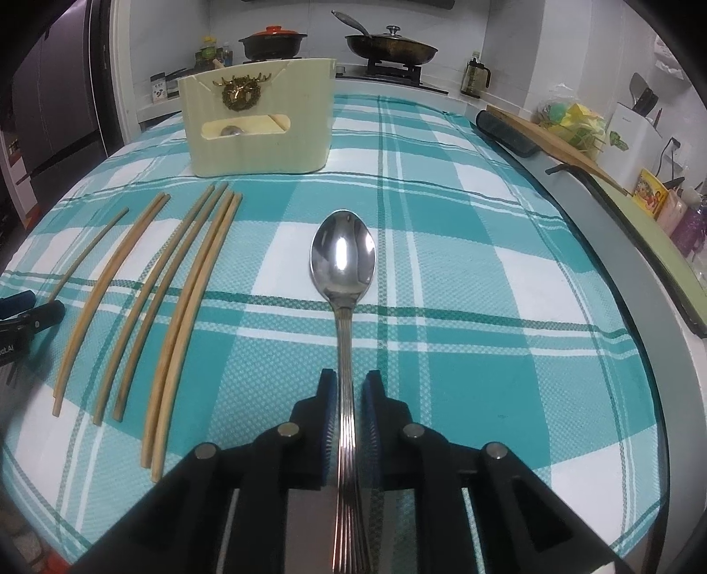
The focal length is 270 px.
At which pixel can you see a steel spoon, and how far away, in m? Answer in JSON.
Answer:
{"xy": [343, 261], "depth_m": 0.151}

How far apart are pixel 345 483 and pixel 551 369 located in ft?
0.44

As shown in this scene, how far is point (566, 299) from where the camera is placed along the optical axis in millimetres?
166

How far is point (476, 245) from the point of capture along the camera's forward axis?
19.2 centimetres

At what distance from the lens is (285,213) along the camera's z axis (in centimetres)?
19.9

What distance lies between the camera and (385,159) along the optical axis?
0.28m

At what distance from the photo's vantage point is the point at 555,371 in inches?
5.03

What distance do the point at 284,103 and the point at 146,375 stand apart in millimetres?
232

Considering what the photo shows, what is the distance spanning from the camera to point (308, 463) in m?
0.07

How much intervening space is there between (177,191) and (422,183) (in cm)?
25.2

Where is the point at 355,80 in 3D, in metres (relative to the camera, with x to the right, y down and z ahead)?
(0.018, -0.583, 0.525)

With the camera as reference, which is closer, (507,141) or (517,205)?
(517,205)

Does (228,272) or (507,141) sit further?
(507,141)

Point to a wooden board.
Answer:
(553, 137)

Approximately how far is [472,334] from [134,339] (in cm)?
19.5

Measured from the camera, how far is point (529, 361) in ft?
0.43

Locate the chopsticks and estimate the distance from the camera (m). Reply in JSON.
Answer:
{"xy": [182, 304], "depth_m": 0.136}

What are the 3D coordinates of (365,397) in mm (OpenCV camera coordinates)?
(7, 38, 107)

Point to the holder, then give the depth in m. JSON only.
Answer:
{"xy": [261, 133], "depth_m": 0.209}

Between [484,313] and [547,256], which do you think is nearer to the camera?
[484,313]

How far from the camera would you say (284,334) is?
13.4 centimetres
